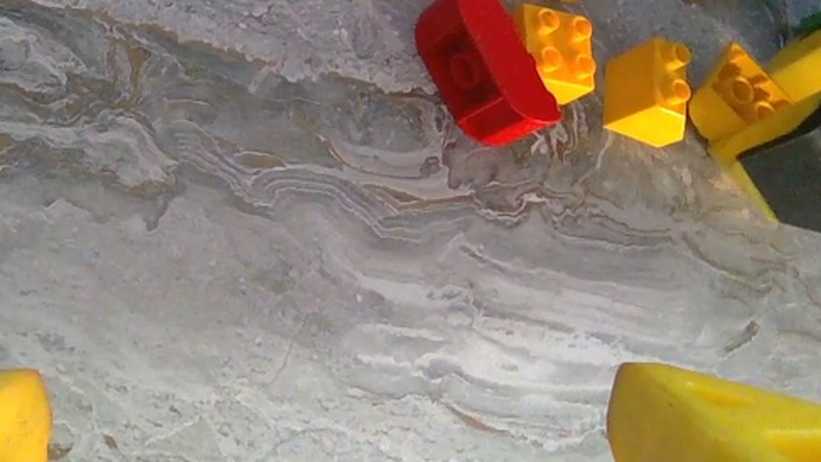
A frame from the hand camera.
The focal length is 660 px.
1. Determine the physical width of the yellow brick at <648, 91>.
1.4 in.
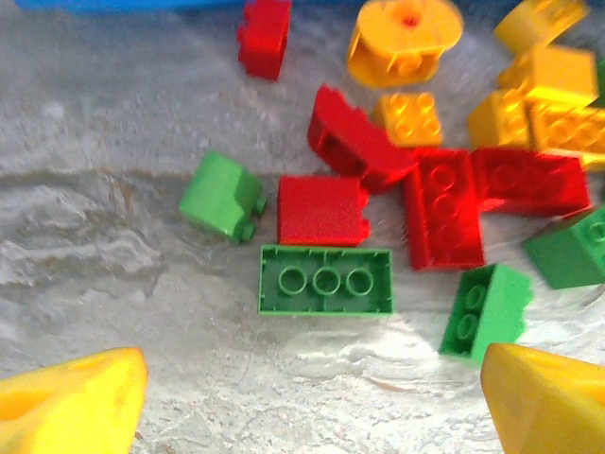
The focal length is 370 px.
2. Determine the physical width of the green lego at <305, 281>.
1.2 in.
